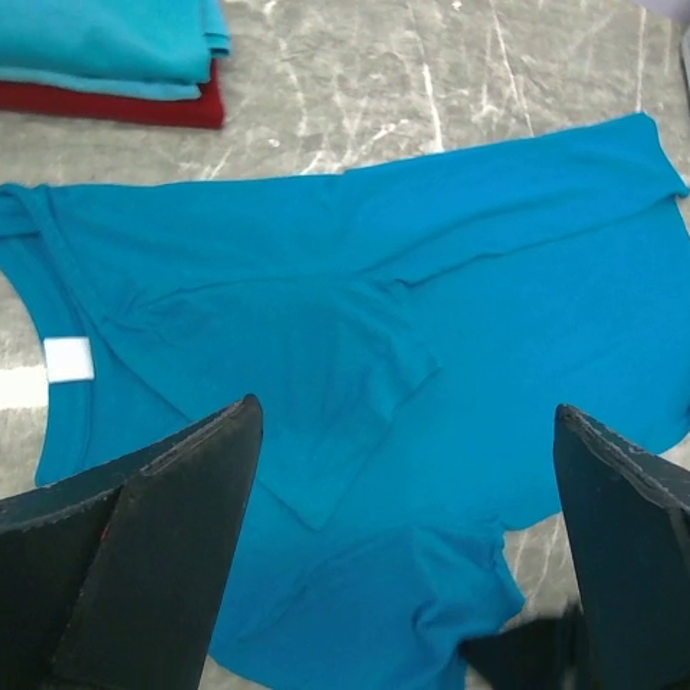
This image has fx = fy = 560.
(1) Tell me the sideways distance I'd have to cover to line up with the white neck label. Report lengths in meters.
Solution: 0.214 m left
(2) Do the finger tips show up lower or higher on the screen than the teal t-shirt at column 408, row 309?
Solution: lower
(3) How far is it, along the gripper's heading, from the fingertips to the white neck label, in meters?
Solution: 0.126 m
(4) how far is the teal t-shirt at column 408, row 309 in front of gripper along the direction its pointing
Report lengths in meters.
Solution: 0.226 m
